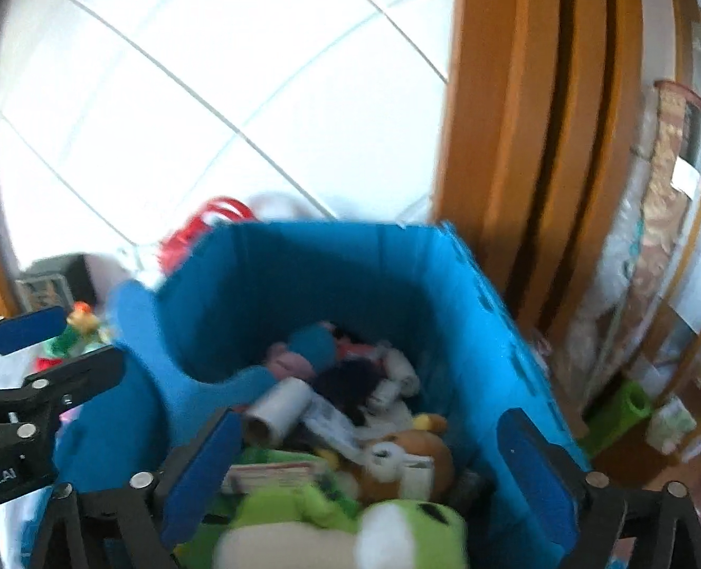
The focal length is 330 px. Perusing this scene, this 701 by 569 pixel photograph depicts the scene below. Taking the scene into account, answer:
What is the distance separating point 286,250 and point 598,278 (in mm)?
837

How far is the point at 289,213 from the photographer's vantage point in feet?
2.536

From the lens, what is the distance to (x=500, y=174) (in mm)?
611

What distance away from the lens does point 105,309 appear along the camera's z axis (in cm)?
82.0

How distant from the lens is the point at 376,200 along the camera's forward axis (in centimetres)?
75.7

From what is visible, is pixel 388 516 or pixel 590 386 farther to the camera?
pixel 590 386

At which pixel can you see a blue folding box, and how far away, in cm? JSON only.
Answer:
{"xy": [297, 273], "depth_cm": 58.3}

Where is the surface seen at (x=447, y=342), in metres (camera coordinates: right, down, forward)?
(0.140, 0.083, 0.451)

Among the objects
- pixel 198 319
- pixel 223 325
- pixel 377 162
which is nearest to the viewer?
pixel 198 319

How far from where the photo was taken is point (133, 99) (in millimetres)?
574

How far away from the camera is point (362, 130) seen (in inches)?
26.43

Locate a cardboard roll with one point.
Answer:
(275, 411)

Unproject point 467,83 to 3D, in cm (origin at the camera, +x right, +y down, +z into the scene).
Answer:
(22.9, -42.0, 54.6)

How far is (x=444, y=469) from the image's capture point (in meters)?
0.293

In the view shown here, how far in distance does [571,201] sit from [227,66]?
799 mm

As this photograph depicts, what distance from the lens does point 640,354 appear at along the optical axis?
31.11 inches

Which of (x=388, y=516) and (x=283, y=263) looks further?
(x=283, y=263)

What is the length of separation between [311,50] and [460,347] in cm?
66.0

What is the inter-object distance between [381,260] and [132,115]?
0.716 metres

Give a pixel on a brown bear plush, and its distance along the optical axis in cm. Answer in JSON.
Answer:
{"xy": [407, 463], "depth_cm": 28.6}
